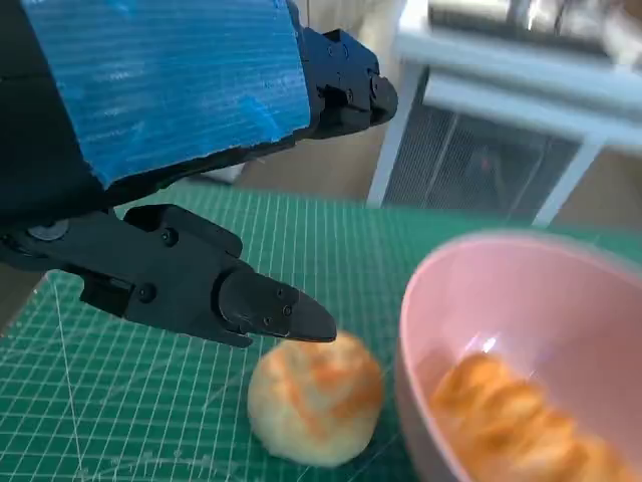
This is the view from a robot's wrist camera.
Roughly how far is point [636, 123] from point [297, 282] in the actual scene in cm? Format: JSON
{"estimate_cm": 65.5}
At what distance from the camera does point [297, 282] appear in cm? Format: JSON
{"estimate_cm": 32.9}
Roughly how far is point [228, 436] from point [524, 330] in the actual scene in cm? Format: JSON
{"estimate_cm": 20.9}
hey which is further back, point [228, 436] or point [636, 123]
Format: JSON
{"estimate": "point [636, 123]"}
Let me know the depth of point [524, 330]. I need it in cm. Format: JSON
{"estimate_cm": 27.5}
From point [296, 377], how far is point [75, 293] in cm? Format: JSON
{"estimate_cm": 18.3}
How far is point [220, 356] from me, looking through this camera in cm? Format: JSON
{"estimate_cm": 26.7}
